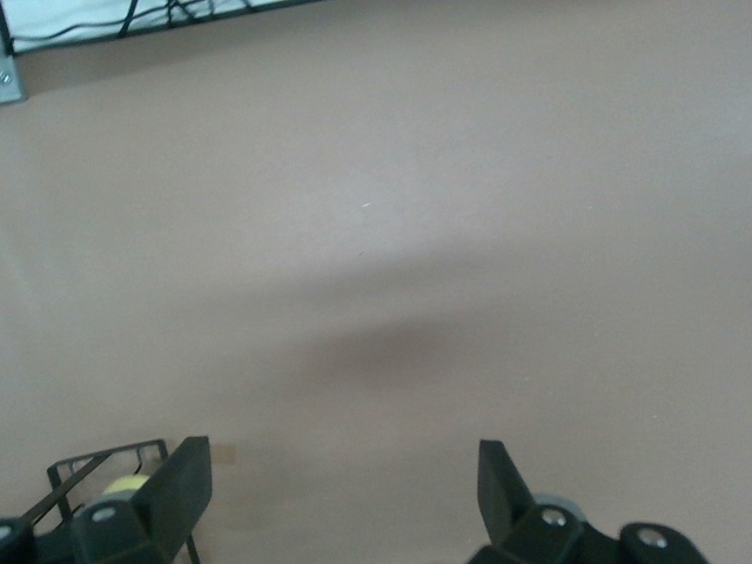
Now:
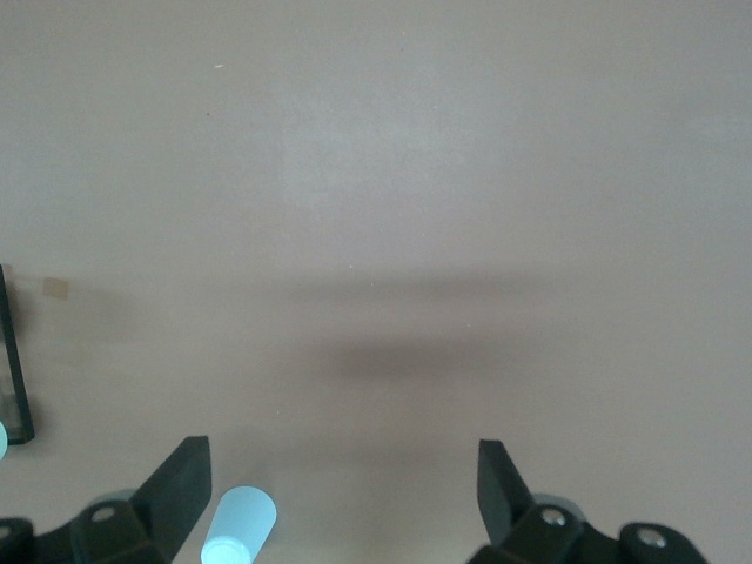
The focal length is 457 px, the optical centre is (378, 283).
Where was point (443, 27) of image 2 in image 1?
[590, 129]
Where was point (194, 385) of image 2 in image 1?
[381, 528]
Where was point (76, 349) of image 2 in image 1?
[253, 512]
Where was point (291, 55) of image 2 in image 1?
[443, 181]
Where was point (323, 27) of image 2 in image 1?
[471, 149]
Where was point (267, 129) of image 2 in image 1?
[427, 257]
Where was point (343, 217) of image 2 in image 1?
[516, 331]
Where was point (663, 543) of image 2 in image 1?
on the gripper
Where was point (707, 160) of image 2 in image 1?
out of view
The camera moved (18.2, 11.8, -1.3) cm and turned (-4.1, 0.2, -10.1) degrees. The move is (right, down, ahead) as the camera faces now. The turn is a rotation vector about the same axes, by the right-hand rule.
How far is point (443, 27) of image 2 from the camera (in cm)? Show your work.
Match in image 1: (590, 129)
Lens distortion: small
Corrected for the turn = (590, 129) rotated by (4.1, -0.2, 10.1) degrees = (620, 133)
Parallax in x = 620 - 443 = 177 px
Pixels from centre = 620 - 378 = 242 px
Depth = (focal length × move right - pixels from centre × move ahead) / parallax = (457 × 18.2 - 242 × (-1.3)) / 177 = (8317.4 - (-314.6)) / 177 = 8632 / 177 = 48.8 cm
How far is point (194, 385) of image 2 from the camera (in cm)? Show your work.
Match in image 1: (381, 528)
Lens distortion: small
Corrected for the turn = (381, 528) rotated by (4.1, -0.2, 10.1) degrees = (341, 484)
Parallax in x = 341 - 194 = 147 px
Pixels from centre = 341 - 378 = -37 px
Depth = (focal length × move right - pixels from centre × move ahead) / parallax = (457 × 18.2 - (-37) × (-1.3)) / 147 = (8317.4 - 48.1) / 147 = 8269.3 / 147 = 56.3 cm
